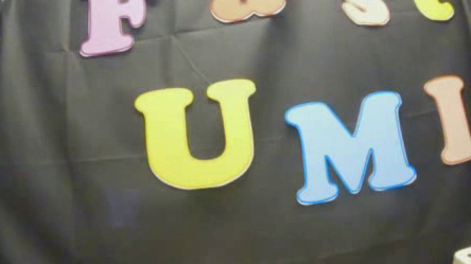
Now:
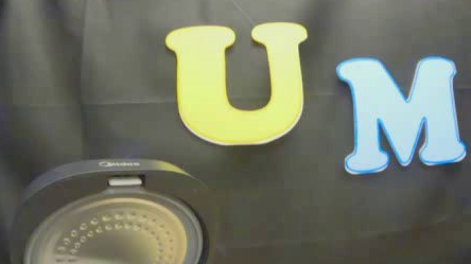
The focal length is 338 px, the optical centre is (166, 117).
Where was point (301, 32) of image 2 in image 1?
[250, 86]
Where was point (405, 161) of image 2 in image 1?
[355, 190]
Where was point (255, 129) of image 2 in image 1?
[214, 175]
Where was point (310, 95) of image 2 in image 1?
[262, 141]
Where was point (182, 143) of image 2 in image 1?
[154, 190]
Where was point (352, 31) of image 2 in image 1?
[300, 77]
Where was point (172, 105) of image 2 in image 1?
[143, 159]
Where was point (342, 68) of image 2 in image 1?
[290, 114]
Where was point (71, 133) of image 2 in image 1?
[62, 185]
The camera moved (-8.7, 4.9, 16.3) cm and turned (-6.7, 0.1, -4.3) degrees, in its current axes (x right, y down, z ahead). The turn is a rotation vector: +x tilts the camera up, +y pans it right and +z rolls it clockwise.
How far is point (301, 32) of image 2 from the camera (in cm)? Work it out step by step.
In image 1: (250, 86)
Lens distortion: too large to triangulate
Depth ~ 78.8 cm
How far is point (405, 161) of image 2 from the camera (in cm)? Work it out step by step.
In image 1: (355, 190)
Lens distortion: too large to triangulate
Depth ~ 70.3 cm
